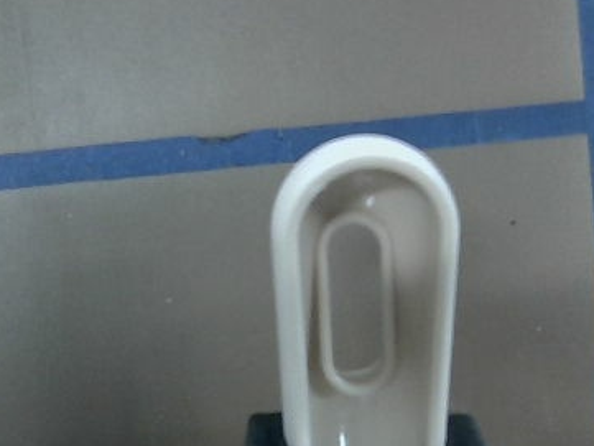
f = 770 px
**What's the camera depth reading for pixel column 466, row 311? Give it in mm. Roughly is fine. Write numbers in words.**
Two hundred twenty-four millimetres

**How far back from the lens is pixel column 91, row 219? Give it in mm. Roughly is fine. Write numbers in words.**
Two hundred twenty-one millimetres

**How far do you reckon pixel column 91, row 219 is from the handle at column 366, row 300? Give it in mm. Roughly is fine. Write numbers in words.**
Eighty-two millimetres

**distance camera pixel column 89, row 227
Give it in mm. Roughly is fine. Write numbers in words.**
Two hundred twenty-one millimetres

